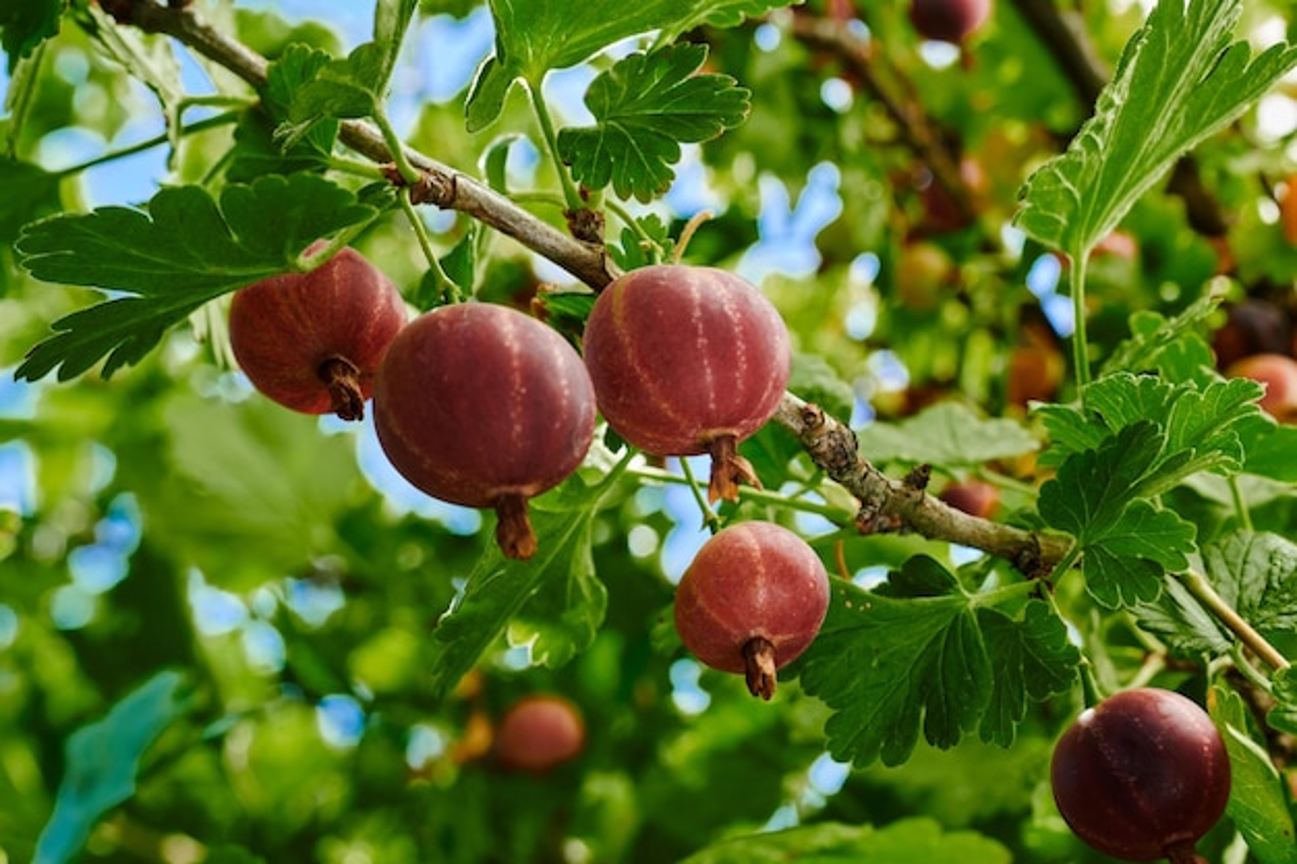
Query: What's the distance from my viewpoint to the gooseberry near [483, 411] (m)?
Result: approximately 0.191 m
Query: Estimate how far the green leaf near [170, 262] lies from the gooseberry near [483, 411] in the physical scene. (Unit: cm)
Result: approximately 4.3 cm
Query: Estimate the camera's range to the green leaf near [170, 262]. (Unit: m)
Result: approximately 0.215 m
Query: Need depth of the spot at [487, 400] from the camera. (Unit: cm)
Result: approximately 19.1 cm
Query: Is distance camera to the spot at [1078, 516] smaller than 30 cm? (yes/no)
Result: yes
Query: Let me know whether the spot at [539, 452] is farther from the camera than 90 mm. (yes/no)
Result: yes
